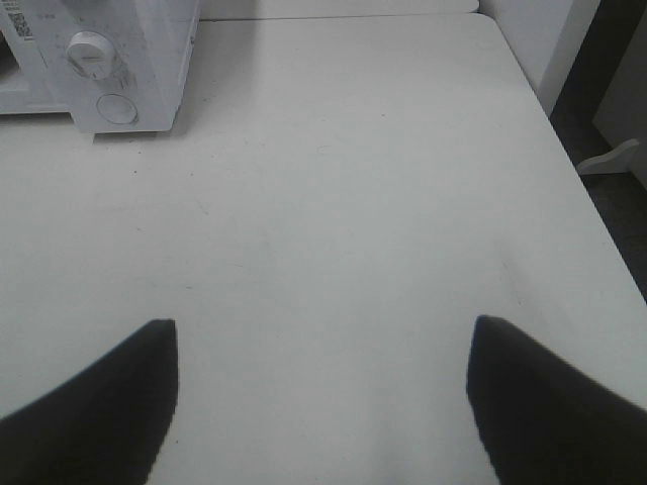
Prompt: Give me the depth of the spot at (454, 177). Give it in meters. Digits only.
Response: 0.495

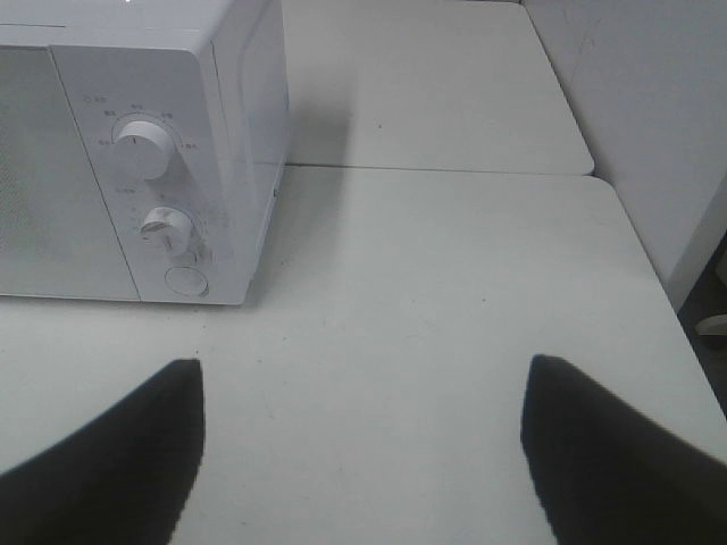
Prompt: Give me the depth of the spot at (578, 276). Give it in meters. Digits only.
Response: 0.572

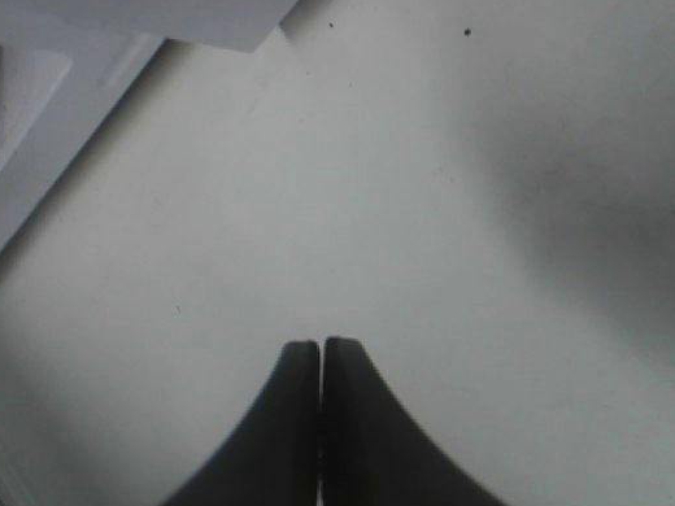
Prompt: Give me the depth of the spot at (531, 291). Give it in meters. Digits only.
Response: 0.184

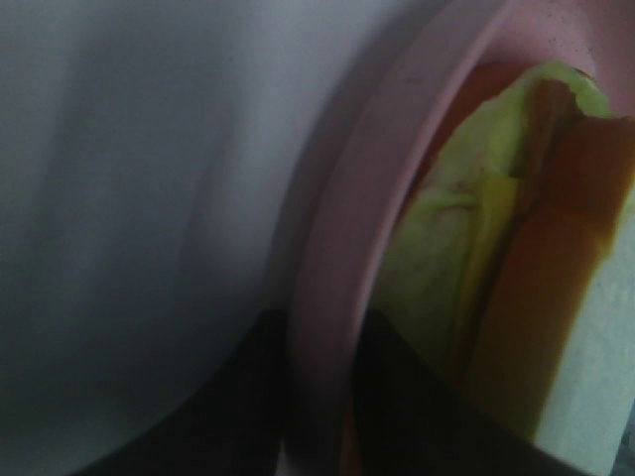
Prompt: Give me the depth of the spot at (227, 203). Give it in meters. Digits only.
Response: 0.113

